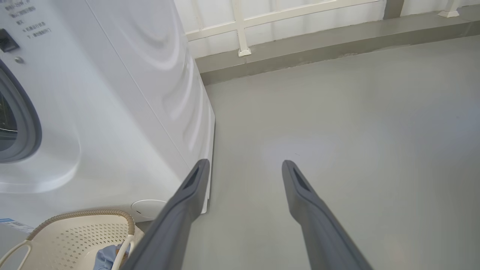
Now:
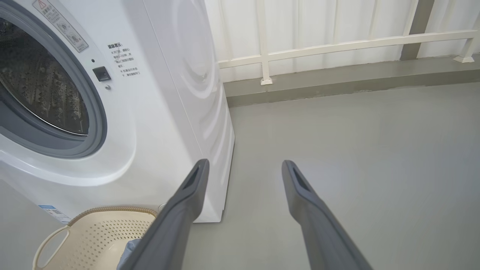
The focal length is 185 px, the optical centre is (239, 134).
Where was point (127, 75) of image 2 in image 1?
[34, 36]
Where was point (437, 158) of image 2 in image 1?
[429, 117]
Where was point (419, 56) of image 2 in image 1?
[402, 14]
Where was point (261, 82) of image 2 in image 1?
[239, 53]
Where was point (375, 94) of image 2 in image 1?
[360, 57]
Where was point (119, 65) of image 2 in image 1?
[18, 21]
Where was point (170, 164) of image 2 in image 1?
[130, 156]
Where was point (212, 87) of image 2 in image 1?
[177, 56]
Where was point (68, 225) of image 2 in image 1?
[27, 240]
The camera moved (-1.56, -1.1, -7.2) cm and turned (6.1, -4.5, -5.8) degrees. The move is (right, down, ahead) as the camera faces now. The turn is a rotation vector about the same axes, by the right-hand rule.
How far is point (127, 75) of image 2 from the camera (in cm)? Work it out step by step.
In image 1: (34, 36)
Lens distortion: too large to triangulate
Depth by eye: about 26.7 cm
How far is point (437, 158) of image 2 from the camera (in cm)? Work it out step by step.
In image 1: (429, 117)
Lens distortion: too large to triangulate
Depth by eye: about 55.8 cm
